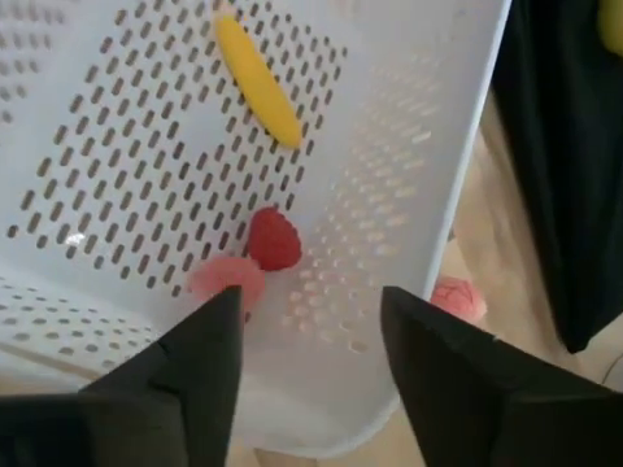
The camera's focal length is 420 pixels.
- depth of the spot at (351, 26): 20.9 cm
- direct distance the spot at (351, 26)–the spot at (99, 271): 16.4 cm
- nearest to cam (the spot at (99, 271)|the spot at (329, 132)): the spot at (99, 271)
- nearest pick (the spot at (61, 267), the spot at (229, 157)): the spot at (61, 267)
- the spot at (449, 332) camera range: 8.2 cm
